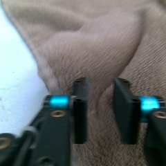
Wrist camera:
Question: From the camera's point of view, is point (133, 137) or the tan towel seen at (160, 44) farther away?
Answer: Looks like the tan towel seen at (160, 44).

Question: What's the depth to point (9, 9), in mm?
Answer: Approximately 222 millimeters.

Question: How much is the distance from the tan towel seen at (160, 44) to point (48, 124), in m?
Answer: roughly 0.116 meters

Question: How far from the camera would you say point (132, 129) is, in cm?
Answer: That's 7.6 centimeters.

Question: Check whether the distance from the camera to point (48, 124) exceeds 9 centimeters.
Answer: No.

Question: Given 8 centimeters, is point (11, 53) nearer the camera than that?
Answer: No.

